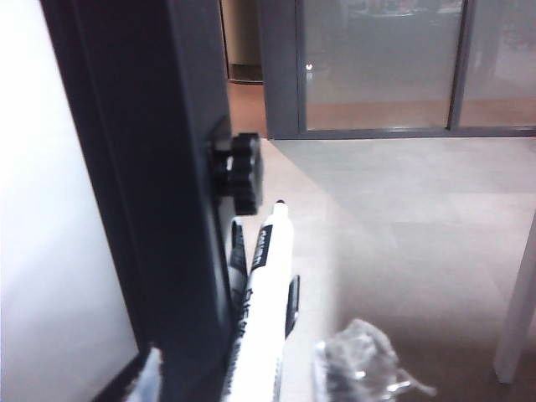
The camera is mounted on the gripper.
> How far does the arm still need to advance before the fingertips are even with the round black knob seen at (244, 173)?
The round black knob seen at (244, 173) is 25 millimetres ahead.
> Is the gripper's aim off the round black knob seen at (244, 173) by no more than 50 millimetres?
yes
